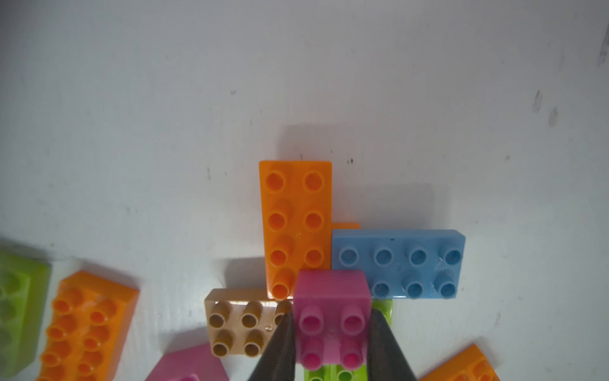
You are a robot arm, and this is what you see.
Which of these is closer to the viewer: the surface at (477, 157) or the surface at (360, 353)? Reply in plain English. Checking the surface at (477, 157) against the surface at (360, 353), the one with less depth is the surface at (360, 353).
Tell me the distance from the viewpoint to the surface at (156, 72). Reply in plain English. The distance between the lens and the surface at (156, 72) is 0.100 m.
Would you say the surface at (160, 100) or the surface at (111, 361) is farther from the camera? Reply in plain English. In this photo, of the surface at (160, 100) and the surface at (111, 361), the more distant one is the surface at (111, 361).
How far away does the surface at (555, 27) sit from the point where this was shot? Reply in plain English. The range from the camera to the surface at (555, 27) is 0.107 m.
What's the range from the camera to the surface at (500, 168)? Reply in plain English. From the lens, the surface at (500, 168) is about 0.121 m away.
